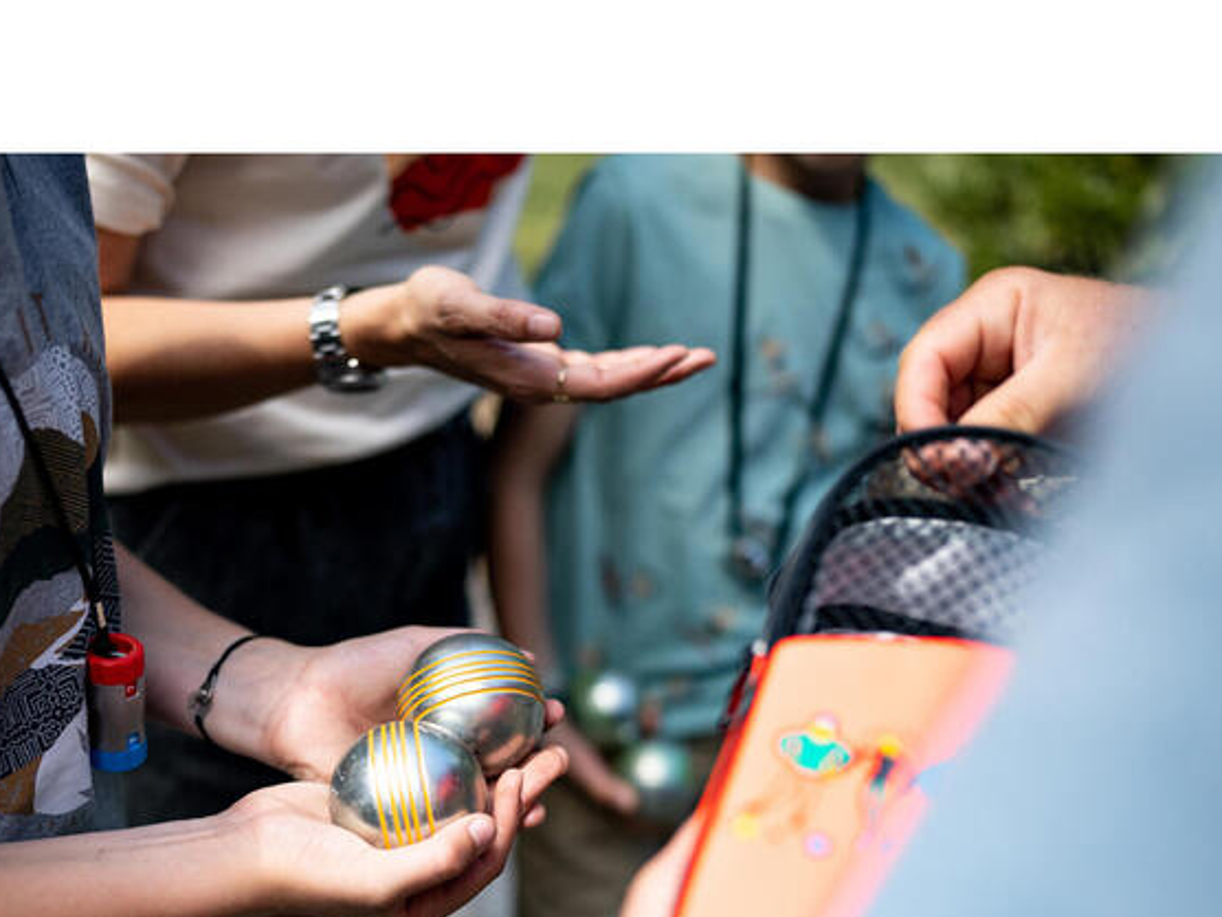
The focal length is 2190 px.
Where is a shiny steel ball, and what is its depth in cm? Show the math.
Position in the image: (405, 783)
Opposite edges: (330, 797), (482, 772)
Size in the image = sqrt((482 - 330)^2 + (797 - 772)^2) = 154 px
Actual size ≈ 6.9 cm
Distance = focal length * actual size / size in the image = 2190 * 6.9 / 154 = 98.1 cm
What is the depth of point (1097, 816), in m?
0.713
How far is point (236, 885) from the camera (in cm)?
96.7
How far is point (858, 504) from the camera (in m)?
1.125
